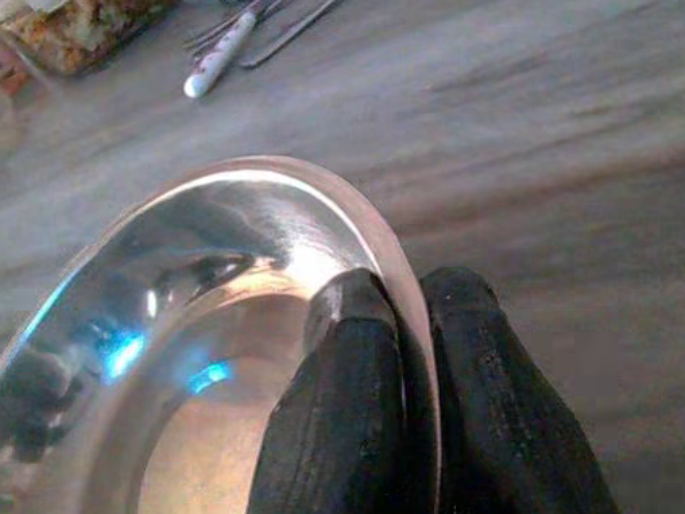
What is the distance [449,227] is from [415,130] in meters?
0.053

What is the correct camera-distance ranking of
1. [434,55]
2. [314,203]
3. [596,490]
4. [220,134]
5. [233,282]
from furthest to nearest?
1. [220,134]
2. [434,55]
3. [233,282]
4. [314,203]
5. [596,490]

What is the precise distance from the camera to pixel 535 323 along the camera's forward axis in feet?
0.390

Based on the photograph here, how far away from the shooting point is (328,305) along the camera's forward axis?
0.083m

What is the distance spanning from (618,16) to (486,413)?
0.566 ft

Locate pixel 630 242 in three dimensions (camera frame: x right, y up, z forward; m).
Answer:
(0.065, 0.003, 0.121)

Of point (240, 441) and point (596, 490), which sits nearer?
point (596, 490)

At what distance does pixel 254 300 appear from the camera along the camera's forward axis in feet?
0.529

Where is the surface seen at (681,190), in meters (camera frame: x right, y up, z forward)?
(0.079, 0.015, 0.124)

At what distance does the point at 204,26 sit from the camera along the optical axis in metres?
0.376

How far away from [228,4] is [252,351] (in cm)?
31.2

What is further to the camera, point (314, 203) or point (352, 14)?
point (352, 14)

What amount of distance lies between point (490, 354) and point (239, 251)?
0.106m

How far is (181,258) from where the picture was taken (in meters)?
0.169

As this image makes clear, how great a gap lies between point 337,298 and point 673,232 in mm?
82

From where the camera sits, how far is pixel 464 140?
0.172m

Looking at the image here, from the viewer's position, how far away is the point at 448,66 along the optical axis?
20.6 centimetres

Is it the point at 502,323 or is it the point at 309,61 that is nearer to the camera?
the point at 502,323

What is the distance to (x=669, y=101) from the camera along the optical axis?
0.144 meters

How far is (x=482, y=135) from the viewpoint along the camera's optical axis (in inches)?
6.70

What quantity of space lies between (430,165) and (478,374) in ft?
0.374

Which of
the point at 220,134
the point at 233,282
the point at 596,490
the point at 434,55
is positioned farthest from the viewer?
the point at 220,134

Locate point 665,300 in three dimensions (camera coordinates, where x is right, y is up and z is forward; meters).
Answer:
(0.066, -0.009, 0.109)
